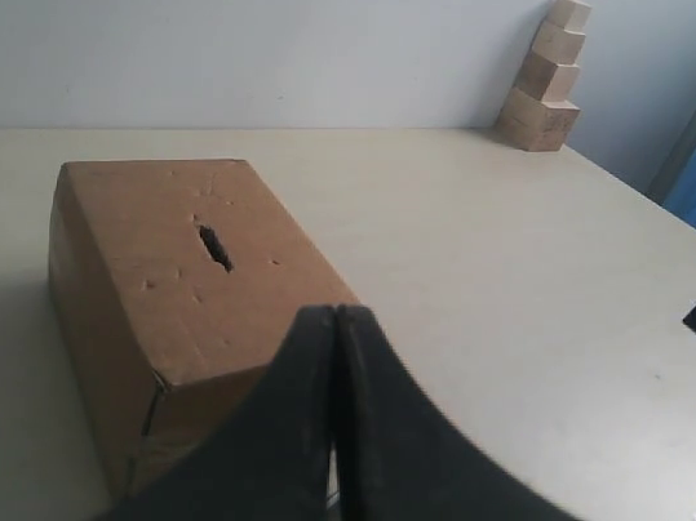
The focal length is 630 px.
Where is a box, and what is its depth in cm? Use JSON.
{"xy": [184, 270], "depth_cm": 35.3}
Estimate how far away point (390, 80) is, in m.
0.873
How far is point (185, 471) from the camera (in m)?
0.066
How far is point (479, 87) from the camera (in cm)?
98.2
